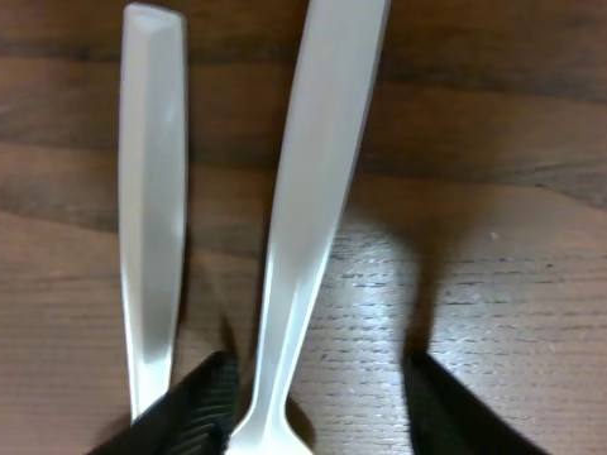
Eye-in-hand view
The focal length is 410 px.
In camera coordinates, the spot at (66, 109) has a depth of 6.6 cm.
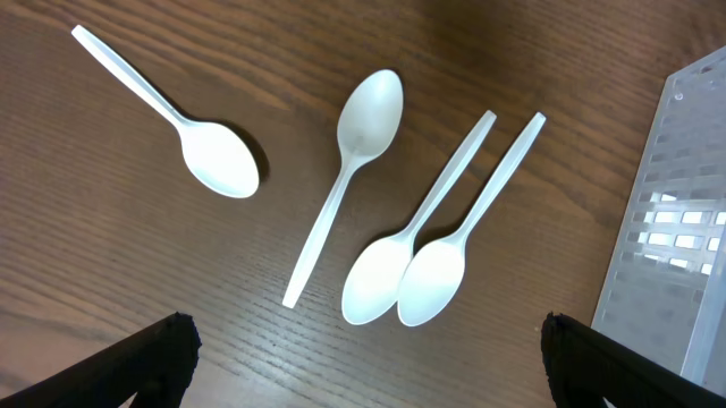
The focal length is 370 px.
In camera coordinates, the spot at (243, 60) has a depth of 24.8 cm.
